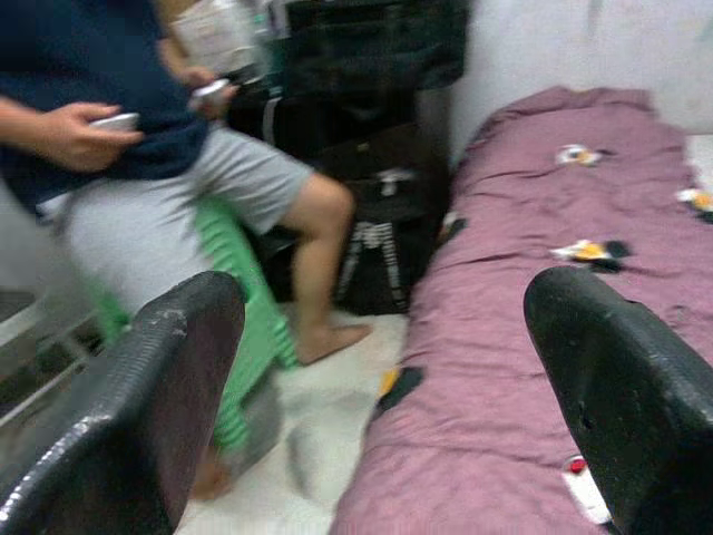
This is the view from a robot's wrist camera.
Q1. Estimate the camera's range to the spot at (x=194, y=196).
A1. 0.861 m

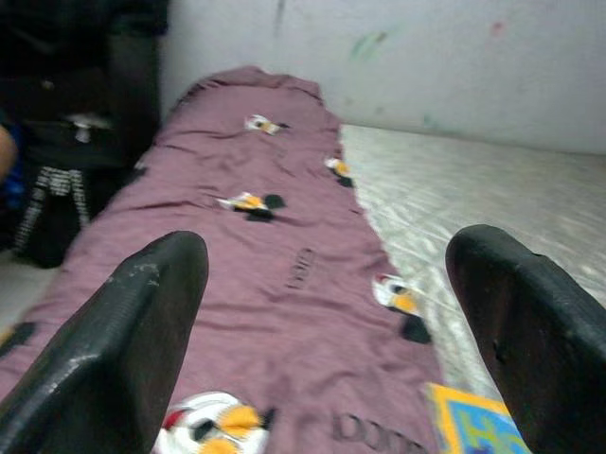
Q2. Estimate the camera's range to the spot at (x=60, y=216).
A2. 1.009 m

